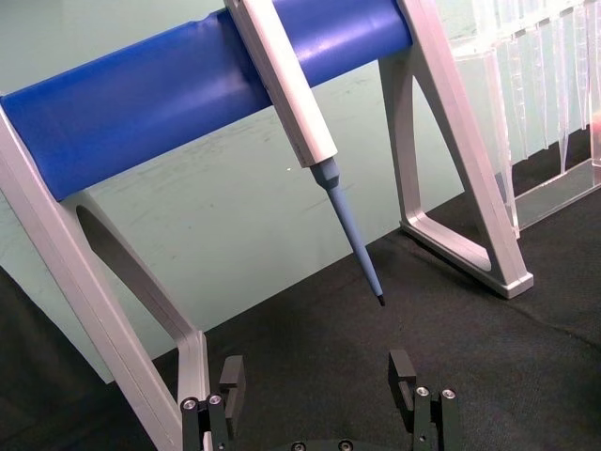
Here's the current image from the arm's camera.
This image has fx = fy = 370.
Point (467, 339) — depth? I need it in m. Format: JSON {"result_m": 0.283}
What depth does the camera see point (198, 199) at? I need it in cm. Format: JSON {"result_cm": 66.2}
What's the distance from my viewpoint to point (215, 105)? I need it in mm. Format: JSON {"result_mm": 235}
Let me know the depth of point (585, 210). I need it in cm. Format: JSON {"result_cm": 34.6}
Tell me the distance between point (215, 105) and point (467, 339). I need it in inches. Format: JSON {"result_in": 9.8}
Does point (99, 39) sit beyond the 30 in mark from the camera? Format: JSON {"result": false}
